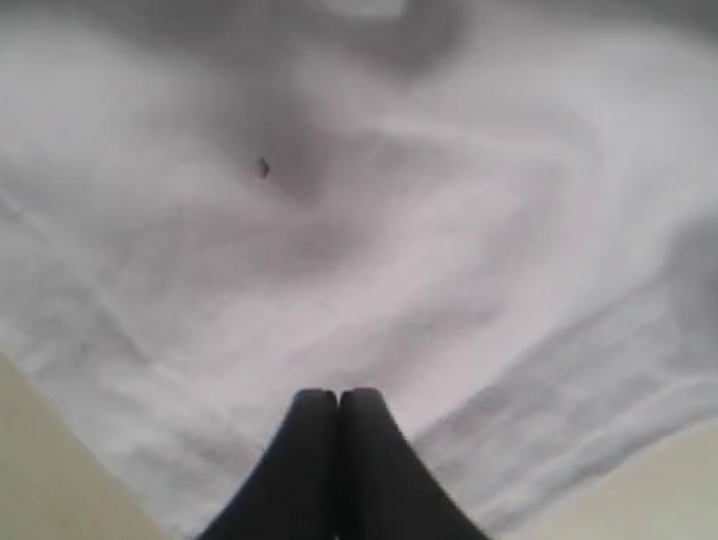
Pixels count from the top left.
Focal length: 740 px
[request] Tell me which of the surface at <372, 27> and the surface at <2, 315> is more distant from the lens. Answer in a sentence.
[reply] Measured from the camera, the farther of the surface at <372, 27> and the surface at <2, 315> is the surface at <2, 315>.
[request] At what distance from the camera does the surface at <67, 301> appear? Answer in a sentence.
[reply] Seen from the camera, the surface at <67, 301> lies at a depth of 17.9 cm.
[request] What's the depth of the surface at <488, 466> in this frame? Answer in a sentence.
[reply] The surface at <488, 466> sits 18.7 cm from the camera.
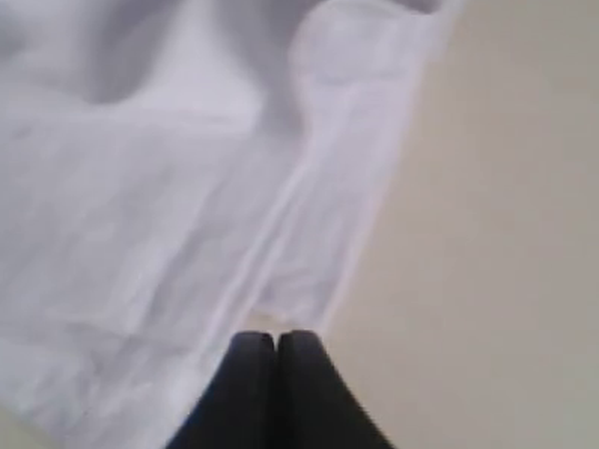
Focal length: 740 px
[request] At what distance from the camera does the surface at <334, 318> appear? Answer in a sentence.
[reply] Seen from the camera, the surface at <334, 318> lies at a depth of 26.0 cm.
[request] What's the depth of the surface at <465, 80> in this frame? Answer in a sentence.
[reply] The surface at <465, 80> sits 29.4 cm from the camera.
